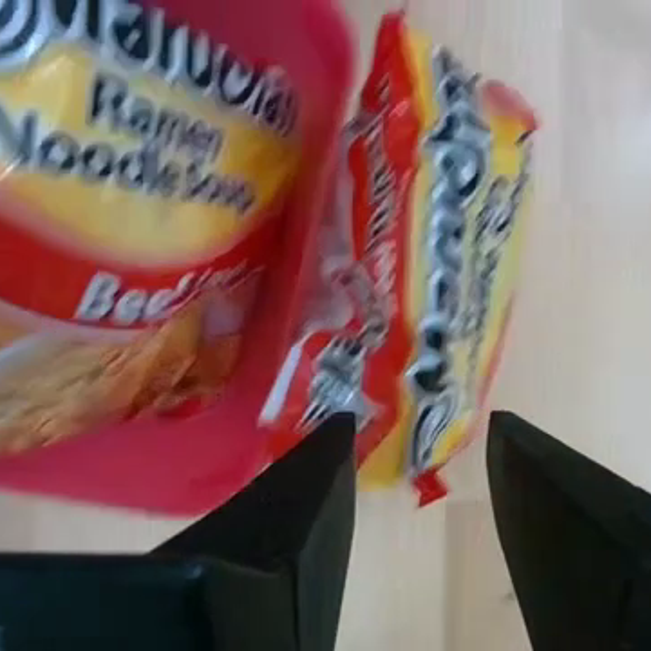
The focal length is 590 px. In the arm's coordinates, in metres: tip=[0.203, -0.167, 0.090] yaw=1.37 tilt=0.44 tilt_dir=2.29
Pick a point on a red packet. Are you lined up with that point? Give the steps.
Red packet: pixel (442, 254)
Going straight down, the gripper lands at: (404, 426)
Gap right in the picture: about 0.008 m
Gap up in the picture: about 0.035 m
Picture right, in the arm's axes = (cos(yaw), sin(yaw)) = (cos(1.37), sin(1.37)) = (0.199, 0.980)
Picture up, in the arm's axes = (-sin(yaw), cos(yaw)) = (-0.980, 0.199)
Move = gap right * picture right + gap up * picture up = 0.008 * (0.199, 0.980) + 0.035 * (-0.980, 0.199) = (-0.033, 0.015) m
Goal = tip + move = (0.203, -0.167) + (-0.033, 0.015) = (0.170, -0.152) m
Distance to move = sqrt((-0.033)^2 + 0.015^2) = 0.036 m
Lined up (within 0.02 m)? 0.036 >= 0.02, so no
